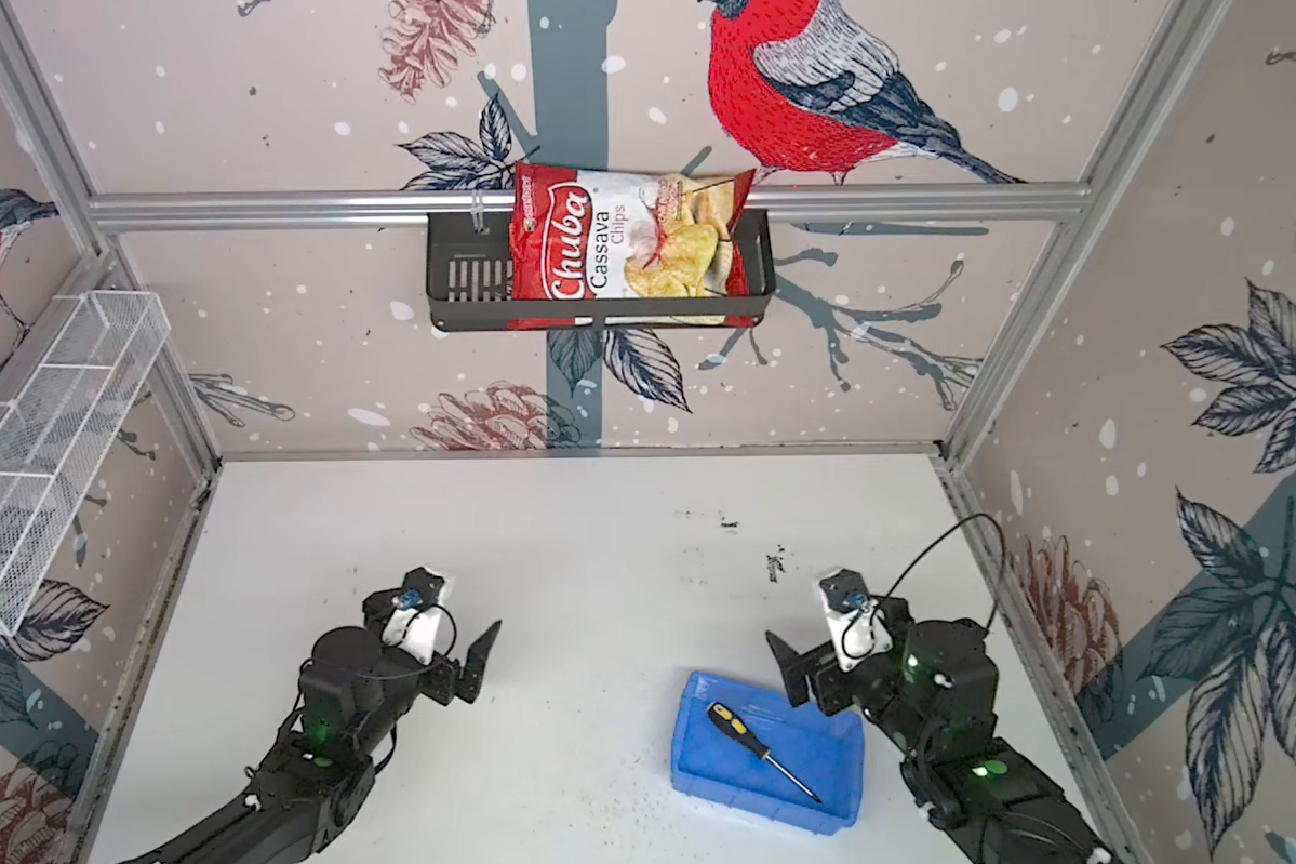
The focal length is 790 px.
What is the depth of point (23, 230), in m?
0.86
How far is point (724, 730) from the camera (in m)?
0.92
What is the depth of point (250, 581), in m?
1.09
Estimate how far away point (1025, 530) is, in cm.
111.9
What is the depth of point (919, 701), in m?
0.64
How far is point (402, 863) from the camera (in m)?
0.85
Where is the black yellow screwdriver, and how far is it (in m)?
(732, 721), 0.919 m
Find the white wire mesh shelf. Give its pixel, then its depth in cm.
(16, 501), 76.3 cm
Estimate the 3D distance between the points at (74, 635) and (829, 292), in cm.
106.4
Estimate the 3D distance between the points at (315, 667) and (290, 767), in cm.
8.5
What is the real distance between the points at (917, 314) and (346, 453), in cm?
87.4
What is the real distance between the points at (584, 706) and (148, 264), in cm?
79.6
